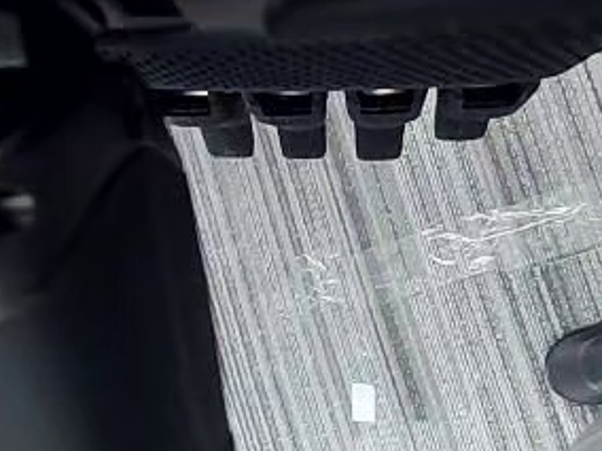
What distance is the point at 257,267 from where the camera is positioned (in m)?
0.660

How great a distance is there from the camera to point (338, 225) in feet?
2.060

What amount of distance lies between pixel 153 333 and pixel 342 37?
0.033m

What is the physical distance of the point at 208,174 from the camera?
0.685 m

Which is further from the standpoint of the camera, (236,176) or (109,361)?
(236,176)

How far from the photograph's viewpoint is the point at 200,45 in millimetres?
64

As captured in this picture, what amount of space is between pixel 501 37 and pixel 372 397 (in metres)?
0.579

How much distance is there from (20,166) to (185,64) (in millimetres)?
28

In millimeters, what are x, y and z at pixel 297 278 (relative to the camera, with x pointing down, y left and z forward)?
(54, 3, 643)

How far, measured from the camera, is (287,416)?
0.642m

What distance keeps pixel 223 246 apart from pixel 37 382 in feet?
2.064

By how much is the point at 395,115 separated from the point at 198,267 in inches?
2.37

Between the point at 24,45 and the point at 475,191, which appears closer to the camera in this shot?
the point at 24,45

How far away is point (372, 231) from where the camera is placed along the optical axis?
2.020 ft

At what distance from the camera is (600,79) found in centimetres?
55.6

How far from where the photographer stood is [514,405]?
0.562 metres

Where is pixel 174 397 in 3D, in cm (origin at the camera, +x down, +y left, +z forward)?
(1.7, 1.2, 6.1)

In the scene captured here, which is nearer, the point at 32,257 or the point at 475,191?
the point at 32,257

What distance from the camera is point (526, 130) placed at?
57.2 cm

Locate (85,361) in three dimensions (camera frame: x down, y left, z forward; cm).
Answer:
(1.1, 1.8, 5.2)

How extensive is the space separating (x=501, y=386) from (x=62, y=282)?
0.572m
